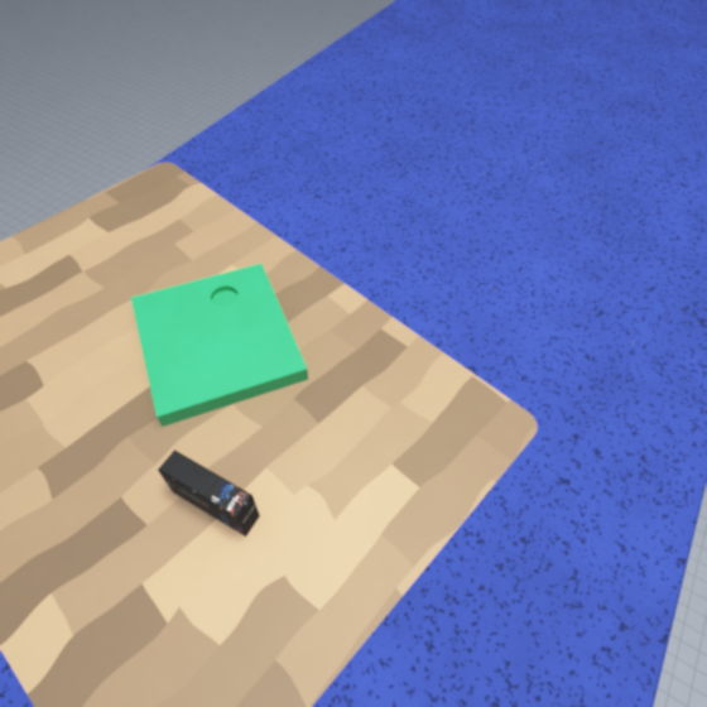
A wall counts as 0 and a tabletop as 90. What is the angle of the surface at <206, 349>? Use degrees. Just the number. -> 90
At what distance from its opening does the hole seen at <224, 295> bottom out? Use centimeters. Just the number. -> 0.5
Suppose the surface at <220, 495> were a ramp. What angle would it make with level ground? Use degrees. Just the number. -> 1
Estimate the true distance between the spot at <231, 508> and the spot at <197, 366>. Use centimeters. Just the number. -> 11.5
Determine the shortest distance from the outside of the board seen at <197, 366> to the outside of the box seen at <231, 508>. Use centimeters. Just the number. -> 3.9
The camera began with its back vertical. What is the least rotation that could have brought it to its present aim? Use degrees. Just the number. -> 54
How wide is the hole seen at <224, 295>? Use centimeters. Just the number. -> 2.0
